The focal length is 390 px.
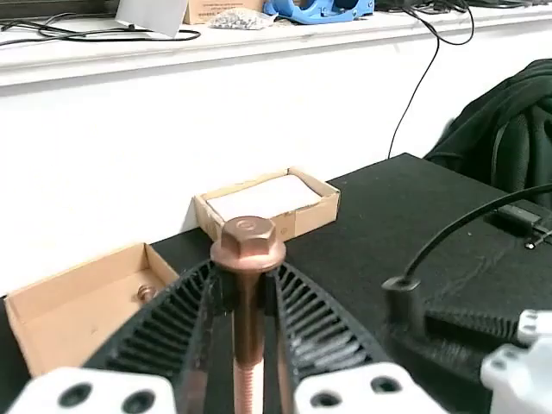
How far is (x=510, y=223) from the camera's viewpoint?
1.946 feet

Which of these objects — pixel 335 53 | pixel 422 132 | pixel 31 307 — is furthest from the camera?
pixel 422 132

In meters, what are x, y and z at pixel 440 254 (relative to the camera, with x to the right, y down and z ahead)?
(0.226, 0.071, 0.519)

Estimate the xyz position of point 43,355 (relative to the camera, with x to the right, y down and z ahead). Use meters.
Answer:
(-0.209, 0.143, 0.365)

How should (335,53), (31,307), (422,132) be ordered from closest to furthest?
(31,307) → (335,53) → (422,132)

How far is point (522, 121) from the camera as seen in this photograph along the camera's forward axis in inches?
26.25

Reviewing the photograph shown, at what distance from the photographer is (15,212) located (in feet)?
1.354

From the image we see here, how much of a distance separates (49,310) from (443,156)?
0.707 m

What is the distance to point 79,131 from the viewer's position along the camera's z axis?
413mm

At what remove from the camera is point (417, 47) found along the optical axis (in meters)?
0.648

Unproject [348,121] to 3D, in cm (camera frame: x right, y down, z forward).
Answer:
(12.9, -13.0, 63.7)

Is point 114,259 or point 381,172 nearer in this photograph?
point 114,259

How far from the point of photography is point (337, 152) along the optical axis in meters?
0.658

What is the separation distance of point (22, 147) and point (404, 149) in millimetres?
640

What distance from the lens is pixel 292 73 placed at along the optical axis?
52.9 centimetres

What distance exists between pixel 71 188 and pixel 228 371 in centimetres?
25.9

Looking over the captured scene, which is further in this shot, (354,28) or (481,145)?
(481,145)

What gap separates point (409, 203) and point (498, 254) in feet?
0.478

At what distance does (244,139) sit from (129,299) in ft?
0.818

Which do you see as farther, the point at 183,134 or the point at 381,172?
the point at 381,172

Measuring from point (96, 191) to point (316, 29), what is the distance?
327 millimetres

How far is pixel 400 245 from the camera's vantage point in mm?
535

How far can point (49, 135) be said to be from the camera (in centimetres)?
39.8
